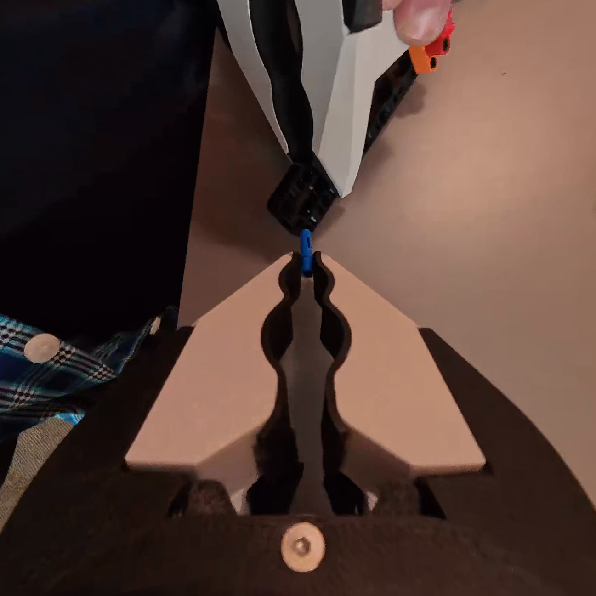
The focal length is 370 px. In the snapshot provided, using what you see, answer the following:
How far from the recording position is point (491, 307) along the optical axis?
0.501 feet

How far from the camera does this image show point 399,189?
0.168 metres

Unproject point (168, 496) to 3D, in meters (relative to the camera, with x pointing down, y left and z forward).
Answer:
(0.031, 0.020, 0.060)

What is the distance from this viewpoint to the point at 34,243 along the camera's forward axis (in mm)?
139

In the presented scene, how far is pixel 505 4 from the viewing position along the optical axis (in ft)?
0.585

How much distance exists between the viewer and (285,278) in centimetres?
11.6

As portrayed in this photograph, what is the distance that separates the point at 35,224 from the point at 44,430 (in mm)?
1096

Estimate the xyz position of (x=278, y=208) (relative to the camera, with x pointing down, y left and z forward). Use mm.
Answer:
(-37, 7, 151)

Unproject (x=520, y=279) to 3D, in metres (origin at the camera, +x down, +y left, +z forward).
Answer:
(-0.008, -0.094, 0.153)

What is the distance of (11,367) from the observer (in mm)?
130

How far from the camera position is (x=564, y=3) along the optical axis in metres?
0.174

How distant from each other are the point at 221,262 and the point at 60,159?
0.236ft

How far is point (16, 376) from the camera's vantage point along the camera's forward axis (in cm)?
13.3

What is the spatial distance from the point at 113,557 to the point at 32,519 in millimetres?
18

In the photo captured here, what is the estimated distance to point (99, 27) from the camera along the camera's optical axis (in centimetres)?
14.6

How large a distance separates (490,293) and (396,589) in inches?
5.27
